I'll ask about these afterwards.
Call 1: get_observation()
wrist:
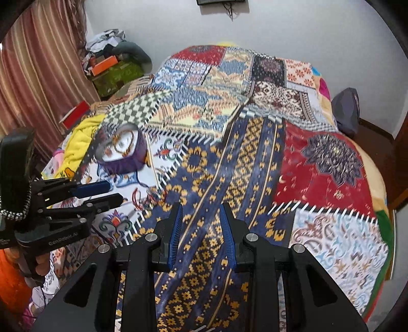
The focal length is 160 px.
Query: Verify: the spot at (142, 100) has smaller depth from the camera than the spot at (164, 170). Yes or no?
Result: No
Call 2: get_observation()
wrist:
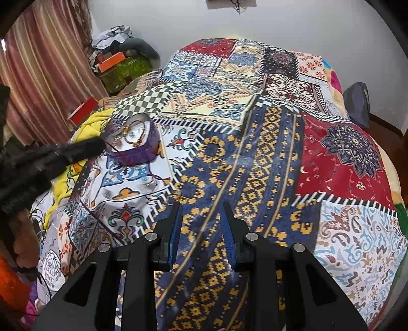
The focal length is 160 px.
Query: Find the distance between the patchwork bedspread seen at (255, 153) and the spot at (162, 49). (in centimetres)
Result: About 174.8 centimeters apart.
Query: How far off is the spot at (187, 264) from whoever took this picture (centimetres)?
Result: 13.8 centimeters or so.
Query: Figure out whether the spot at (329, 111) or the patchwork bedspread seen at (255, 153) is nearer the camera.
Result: The patchwork bedspread seen at (255, 153) is in front.
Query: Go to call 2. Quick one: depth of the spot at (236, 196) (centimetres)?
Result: It's about 17.9 centimeters away.
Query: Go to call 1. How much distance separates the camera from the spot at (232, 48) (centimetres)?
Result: It's 59.1 centimeters away.
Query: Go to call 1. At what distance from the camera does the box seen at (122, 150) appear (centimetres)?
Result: 25.5 centimeters, roughly.
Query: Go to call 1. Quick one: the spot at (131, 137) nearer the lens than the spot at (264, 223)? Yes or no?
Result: No
